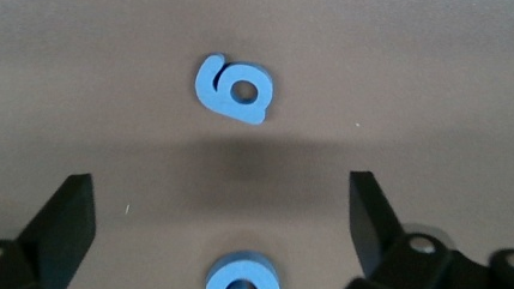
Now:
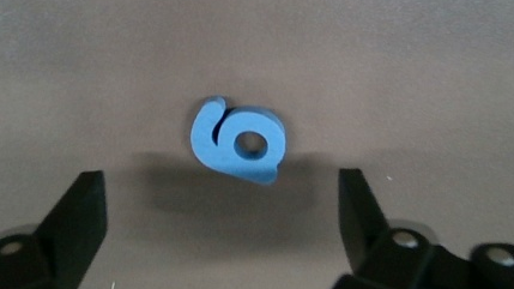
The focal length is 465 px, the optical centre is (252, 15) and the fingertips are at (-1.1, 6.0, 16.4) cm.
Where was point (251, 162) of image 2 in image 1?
[243, 106]
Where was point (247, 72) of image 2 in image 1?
[243, 33]
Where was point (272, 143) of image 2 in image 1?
[262, 91]
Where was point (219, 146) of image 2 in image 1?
[218, 91]
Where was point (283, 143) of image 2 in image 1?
[270, 91]
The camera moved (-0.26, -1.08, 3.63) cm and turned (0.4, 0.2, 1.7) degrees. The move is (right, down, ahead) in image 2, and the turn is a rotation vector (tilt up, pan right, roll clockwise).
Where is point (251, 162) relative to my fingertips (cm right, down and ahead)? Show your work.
In image 1: (243, 106)
Lens distortion: small
With the camera's turn undone = (243, 106) rotated by (-0.4, -0.2, -1.7) degrees = (244, 110)
Parallax in y = 110 - 162 = -52 px
Pixels from centre = 110 - 15 = 95 px
Depth = (focal length * move down - pixels from centre * move ahead) / parallax = (465 * (-1.08) - 95 * 3.63) / (-52) = (-502.2 - 344.85) / (-52) = -847.05 / (-52) = 16.3 cm
Right of the camera = (x - centre x) * depth / focal length = (251 - 252) * 16.3 / 465 = 0.0 cm
Down from the camera = (y - centre y) * depth / focal length = (162 - 15) * 16.3 / 465 = 5.2 cm
Offset = (right, down, depth) - fingertips = (0.0, 5.2, 16.3) - (-1.1, 6.0, 16.4) = (1.1, -0.8, -0.1) cm
Between the fingers? yes
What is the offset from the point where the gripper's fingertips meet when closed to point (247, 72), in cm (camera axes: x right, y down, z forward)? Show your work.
In image 1: (243, 33)
Lens distortion: small
With the camera's turn undone = (243, 33) rotated by (-0.4, -0.2, -1.7) degrees = (242, 37)
Parallax in y = 37 - 72 = -35 px
Pixels from centre = 37 - 15 = 22 px
Depth = (focal length * move down - pixels from centre * move ahead) / parallax = (465 * (-1.08) - 22 * 3.63) / (-35) = (-502.2 - 79.86) / (-35) = -582.06 / (-35) = 16.6 cm
Right of the camera = (x - centre x) * depth / focal length = (247 - 252) * 16.6 / 465 = -0.2 cm
Down from the camera = (y - centre y) * depth / focal length = (72 - 15) * 16.6 / 465 = 2.0 cm
Offset = (right, down, depth) - fingertips = (-0.2, 2.0, 16.6) - (-1.1, 6.0, 16.4) = (0.9, -4.0, 0.2) cm
Between the fingers? no
